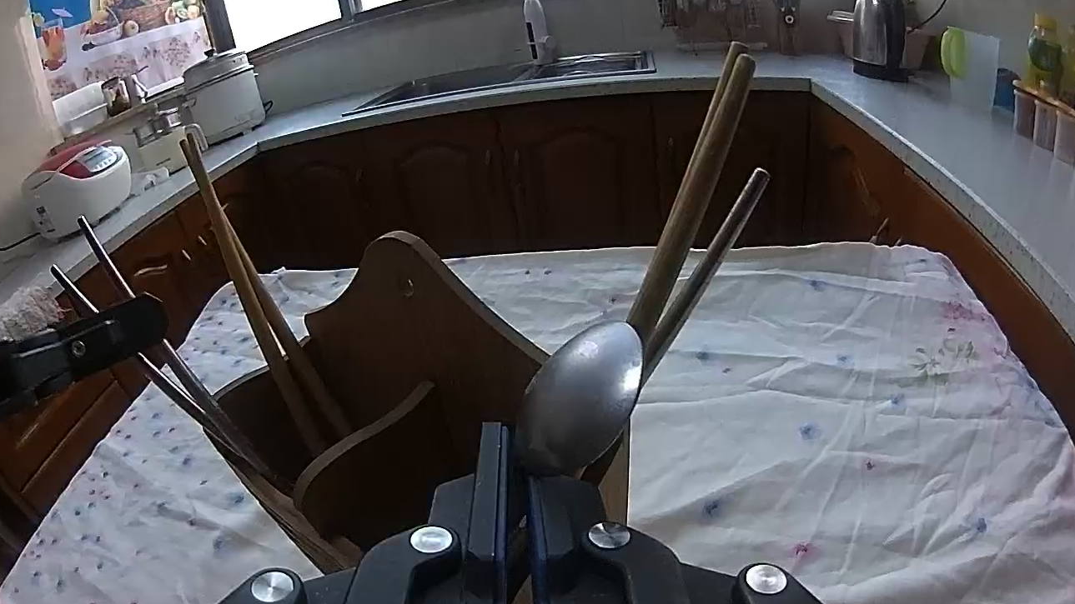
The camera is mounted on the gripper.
Question: Would you mind estimating how wide the spoon is? Tell me briefly.
Answer: The spoon: about 2.2 cm.

Question: how big is the spoon lengthwise
Tell me briefly.
Answer: About 3.5 cm, I think.

Question: How distant is the cloth @ x=843, y=422 from the spoon @ x=579, y=400? Tell me briefly.
Answer: Close to 26.7 cm.

